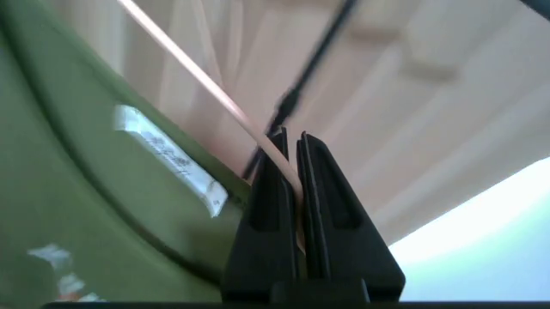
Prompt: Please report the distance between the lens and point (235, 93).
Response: Its depth is about 77.9 centimeters.

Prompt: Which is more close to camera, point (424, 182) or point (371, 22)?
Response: That would be point (371, 22).

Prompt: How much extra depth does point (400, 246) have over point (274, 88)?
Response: Close to 30.6 centimeters.

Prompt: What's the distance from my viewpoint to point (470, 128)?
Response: It's 72.6 centimeters away.

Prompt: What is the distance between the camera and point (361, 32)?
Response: The depth is 65.6 centimeters.

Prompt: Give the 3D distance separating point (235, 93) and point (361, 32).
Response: Approximately 35.7 centimeters.

